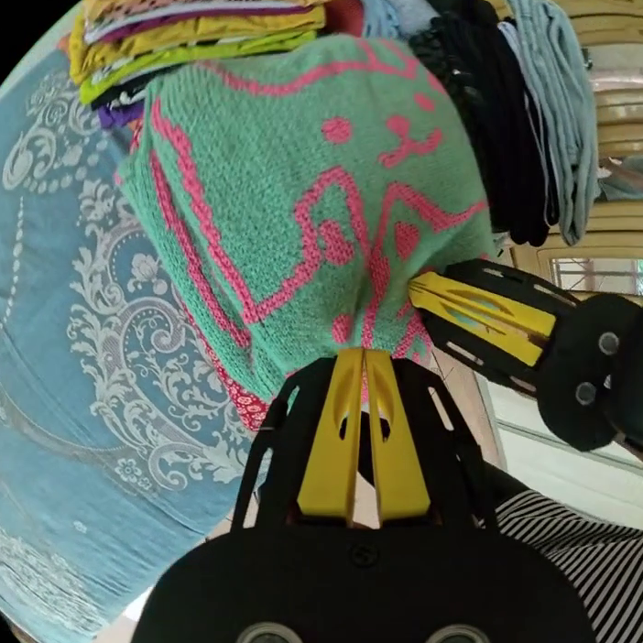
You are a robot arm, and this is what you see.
> depth of pixel (x=189, y=354)
Roughly is fine.
~34 cm
> From this vantage point, how far off is pixel (x=164, y=523)? Roughly is fine.
~32 cm
> Quick one: depth of pixel (x=561, y=204)? Roughly is fine.
~28 cm
> Estimate how far from the lens pixel (x=180, y=516) is. Roughly is fine.
~34 cm
> Depth estimate for pixel (x=142, y=401), please. Roughly is fine.
~32 cm
